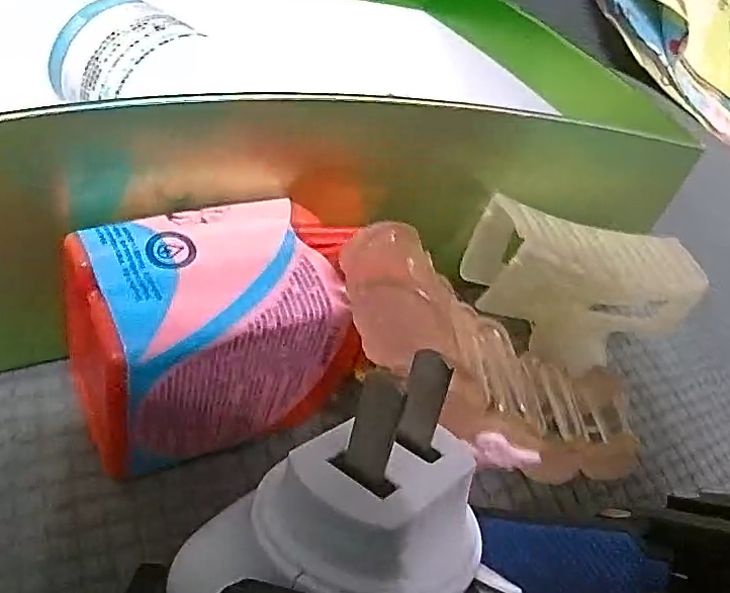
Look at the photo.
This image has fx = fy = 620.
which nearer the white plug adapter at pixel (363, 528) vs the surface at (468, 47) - the white plug adapter at pixel (363, 528)
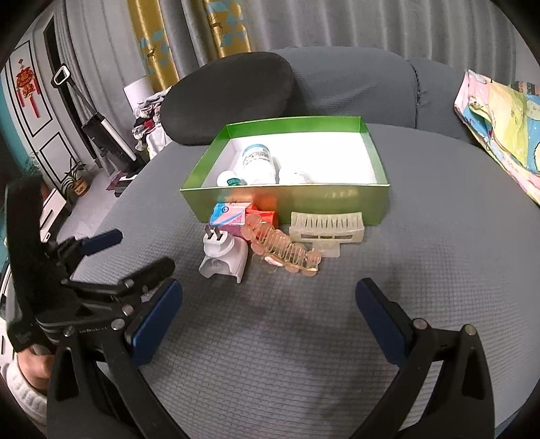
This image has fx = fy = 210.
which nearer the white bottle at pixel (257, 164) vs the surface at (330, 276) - the surface at (330, 276)
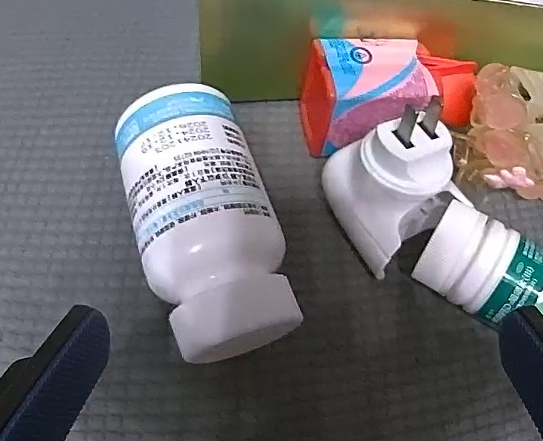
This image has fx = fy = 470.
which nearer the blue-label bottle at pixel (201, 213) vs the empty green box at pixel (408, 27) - the blue-label bottle
